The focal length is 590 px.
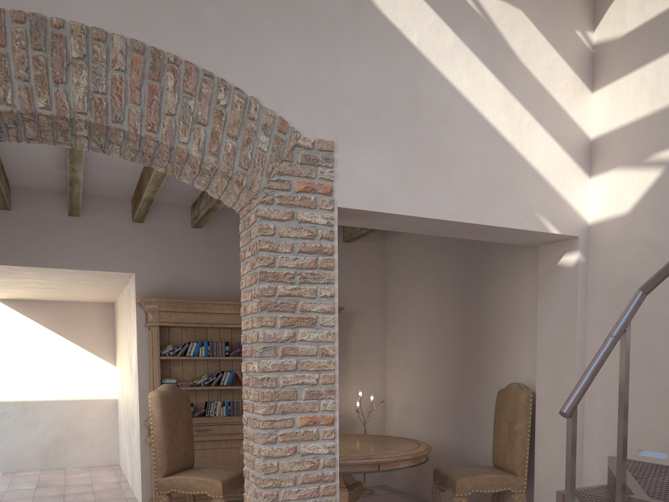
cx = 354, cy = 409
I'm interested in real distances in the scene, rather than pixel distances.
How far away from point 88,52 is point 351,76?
1326mm

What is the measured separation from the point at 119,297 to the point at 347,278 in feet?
9.47

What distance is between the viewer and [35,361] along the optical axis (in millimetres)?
7794

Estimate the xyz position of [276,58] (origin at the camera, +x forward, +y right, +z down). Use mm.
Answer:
(3043, -404, -1802)

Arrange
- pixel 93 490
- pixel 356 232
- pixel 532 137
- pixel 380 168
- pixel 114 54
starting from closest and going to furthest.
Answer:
1. pixel 114 54
2. pixel 380 168
3. pixel 532 137
4. pixel 356 232
5. pixel 93 490

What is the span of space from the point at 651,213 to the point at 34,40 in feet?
11.1

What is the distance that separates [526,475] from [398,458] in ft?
3.48

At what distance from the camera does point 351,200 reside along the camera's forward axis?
3273 millimetres

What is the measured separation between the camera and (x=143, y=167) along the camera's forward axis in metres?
4.57

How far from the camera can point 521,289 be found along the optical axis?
4673mm

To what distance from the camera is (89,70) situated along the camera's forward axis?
8.77 ft

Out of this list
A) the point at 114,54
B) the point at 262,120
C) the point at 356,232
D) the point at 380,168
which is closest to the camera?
the point at 114,54

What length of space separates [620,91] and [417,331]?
2.81 meters

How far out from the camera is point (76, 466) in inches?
318

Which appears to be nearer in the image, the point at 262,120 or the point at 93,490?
the point at 262,120

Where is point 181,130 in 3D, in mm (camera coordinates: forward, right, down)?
(2854, -832, -1343)

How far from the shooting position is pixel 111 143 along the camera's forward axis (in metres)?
2.92

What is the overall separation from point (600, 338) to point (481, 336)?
129cm

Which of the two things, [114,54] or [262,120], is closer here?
[114,54]

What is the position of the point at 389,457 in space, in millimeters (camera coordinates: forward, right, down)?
(4131, 241, 339)

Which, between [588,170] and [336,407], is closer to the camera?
[336,407]

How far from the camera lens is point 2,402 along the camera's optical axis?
302 inches

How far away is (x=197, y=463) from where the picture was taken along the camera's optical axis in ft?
18.5
